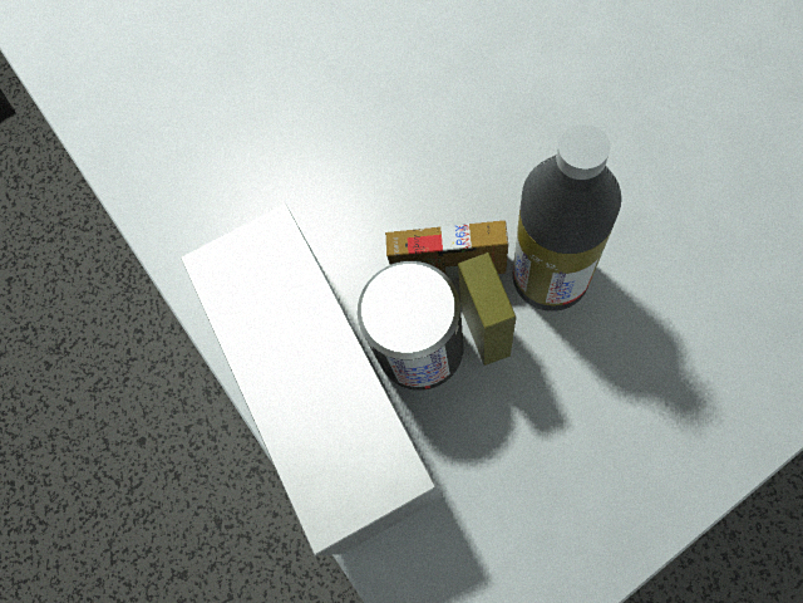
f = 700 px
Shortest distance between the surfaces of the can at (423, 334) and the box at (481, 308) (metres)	0.008
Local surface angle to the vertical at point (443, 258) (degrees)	0
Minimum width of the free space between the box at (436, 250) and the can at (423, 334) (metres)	0.024
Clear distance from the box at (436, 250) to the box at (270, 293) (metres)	0.051
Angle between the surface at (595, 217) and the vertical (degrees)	26
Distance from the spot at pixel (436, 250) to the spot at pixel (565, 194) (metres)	0.144
